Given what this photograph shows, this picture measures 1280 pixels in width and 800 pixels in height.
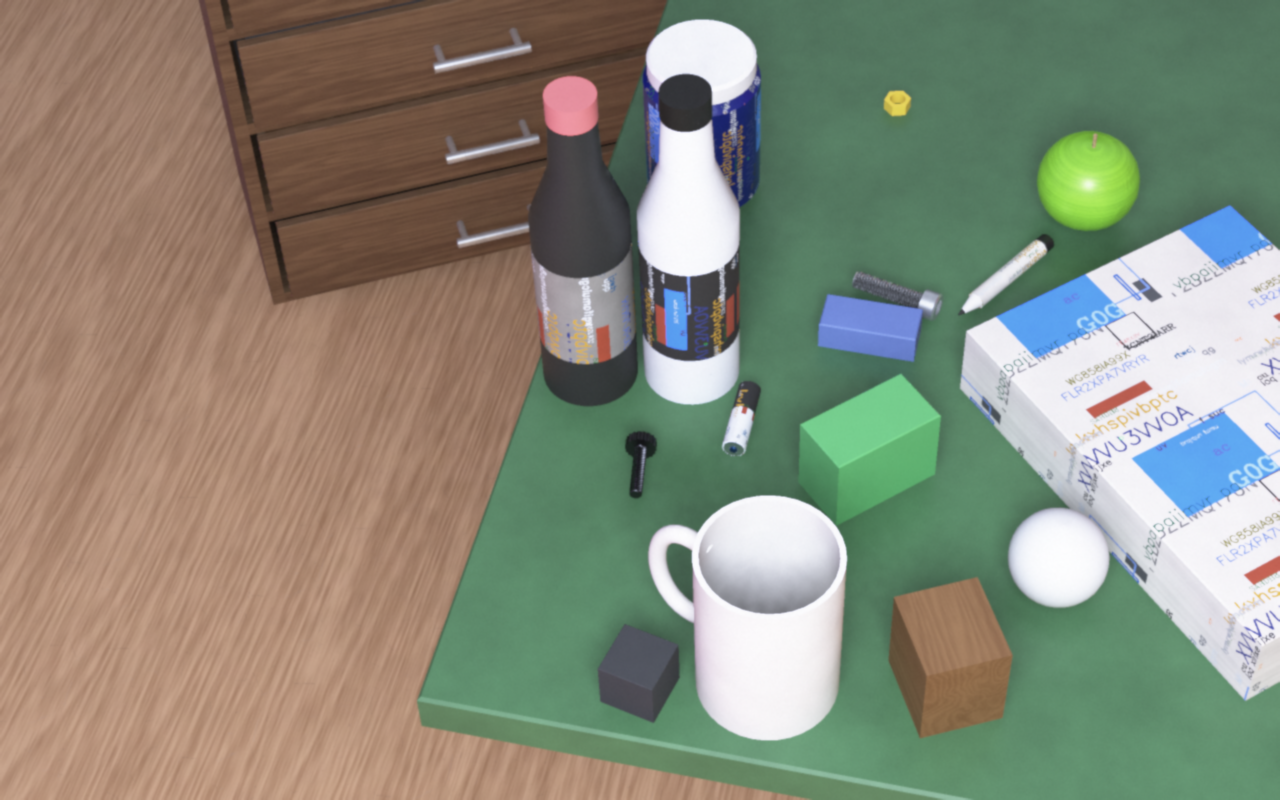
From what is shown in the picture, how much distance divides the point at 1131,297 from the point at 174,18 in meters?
1.795

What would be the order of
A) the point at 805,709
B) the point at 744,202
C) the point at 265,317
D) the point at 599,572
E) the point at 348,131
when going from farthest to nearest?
1. the point at 265,317
2. the point at 348,131
3. the point at 744,202
4. the point at 599,572
5. the point at 805,709

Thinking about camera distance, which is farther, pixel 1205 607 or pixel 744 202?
pixel 744 202

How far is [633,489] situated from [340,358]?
1190 mm

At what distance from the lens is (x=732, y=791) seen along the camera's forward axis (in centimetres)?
212.4

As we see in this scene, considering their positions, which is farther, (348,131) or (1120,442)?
(348,131)

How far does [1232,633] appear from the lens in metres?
1.243

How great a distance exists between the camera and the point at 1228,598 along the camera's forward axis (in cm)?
124.1

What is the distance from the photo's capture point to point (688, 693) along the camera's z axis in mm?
1277

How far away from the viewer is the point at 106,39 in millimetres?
2866

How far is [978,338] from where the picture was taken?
1371 millimetres

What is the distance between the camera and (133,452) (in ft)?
7.938

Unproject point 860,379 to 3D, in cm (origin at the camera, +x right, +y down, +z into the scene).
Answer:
(13.8, -1.3, 142.5)

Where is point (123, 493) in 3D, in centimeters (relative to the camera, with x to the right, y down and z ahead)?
(-54.1, 9.8, 238.3)

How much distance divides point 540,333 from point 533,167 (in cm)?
113.1

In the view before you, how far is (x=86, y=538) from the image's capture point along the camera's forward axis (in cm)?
234.6

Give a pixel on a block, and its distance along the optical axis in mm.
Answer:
(949,657), 1213 mm

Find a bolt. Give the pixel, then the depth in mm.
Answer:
(900, 294), 1453 mm

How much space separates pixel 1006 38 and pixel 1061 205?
0.209 metres
